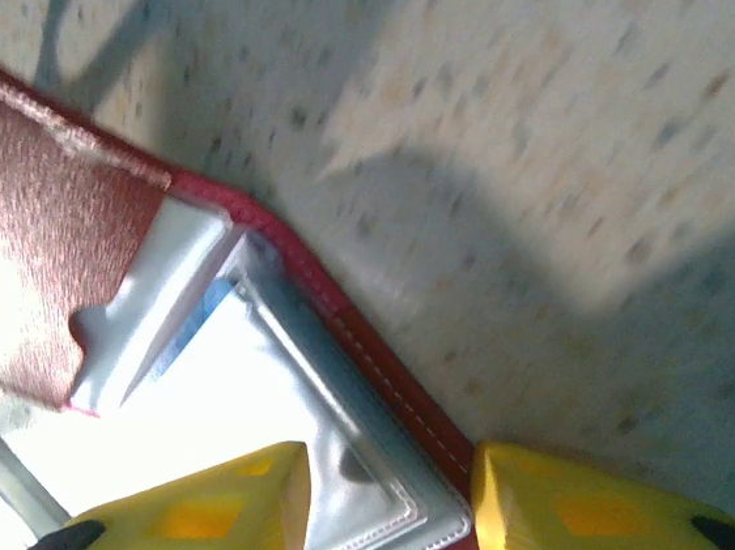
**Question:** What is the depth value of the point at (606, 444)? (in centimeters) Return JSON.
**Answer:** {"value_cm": 8.0}

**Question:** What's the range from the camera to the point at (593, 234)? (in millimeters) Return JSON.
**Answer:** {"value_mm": 73}

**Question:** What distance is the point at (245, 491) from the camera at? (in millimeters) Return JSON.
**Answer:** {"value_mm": 71}

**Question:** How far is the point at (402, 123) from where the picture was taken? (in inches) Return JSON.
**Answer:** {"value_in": 3.3}

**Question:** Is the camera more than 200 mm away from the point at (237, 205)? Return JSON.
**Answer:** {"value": false}

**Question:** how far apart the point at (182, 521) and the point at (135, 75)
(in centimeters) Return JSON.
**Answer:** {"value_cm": 9.6}

